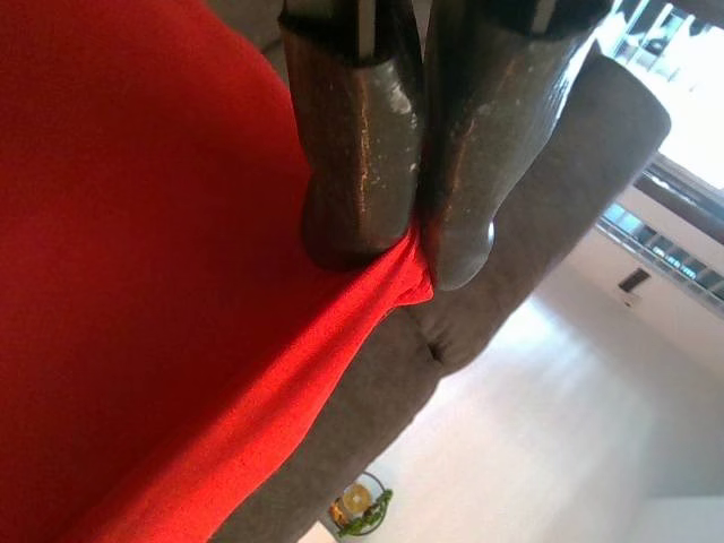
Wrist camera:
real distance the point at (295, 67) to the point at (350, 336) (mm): 45
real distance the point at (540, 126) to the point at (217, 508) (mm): 83
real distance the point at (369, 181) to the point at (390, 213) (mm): 7
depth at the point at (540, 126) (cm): 5.7
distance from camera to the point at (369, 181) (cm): 6.1
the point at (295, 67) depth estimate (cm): 5.3
